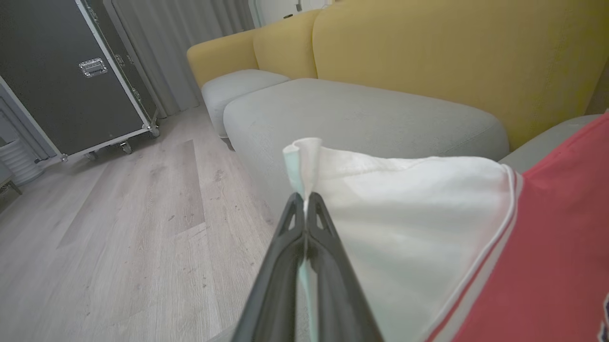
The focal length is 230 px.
Which of the black case located at <62, 80> and the wood floor located at <119, 228> is the camera farther from?

The black case

The point at <330, 105> or the point at <317, 54>, farther from camera?

The point at <317, 54>

For this image, determine the depth of the point at <366, 88>.

Approx. 0.89 metres

Is the point at <68, 297> nearer than 2 metres to the camera or not? Return a boolean.

True

How far into the scene is the yellow backrest located at <452, 62>, counting from the camera?

Approx. 0.65 metres

how far away is the point at <66, 62> from the camera in this shot

Approx. 1.54 metres

depth from camera for the point at <129, 127>

Approx. 1.88 metres

